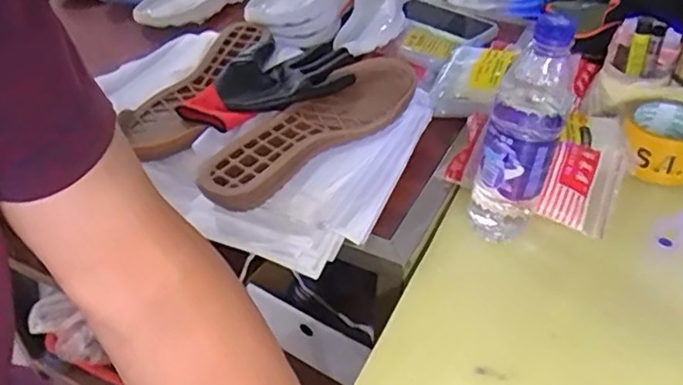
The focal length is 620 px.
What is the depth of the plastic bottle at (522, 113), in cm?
56.2
